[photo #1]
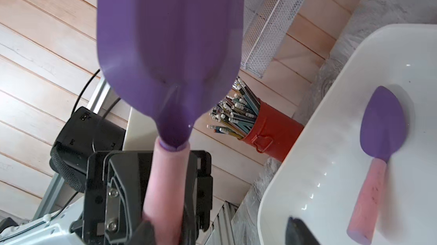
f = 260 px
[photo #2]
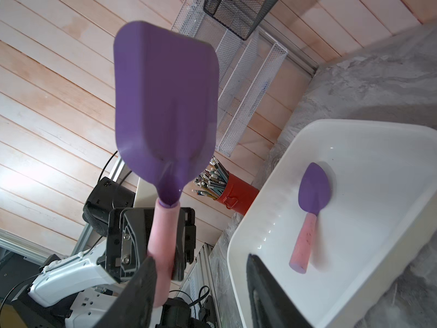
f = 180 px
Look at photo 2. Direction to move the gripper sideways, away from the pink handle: left.
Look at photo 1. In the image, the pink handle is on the right.
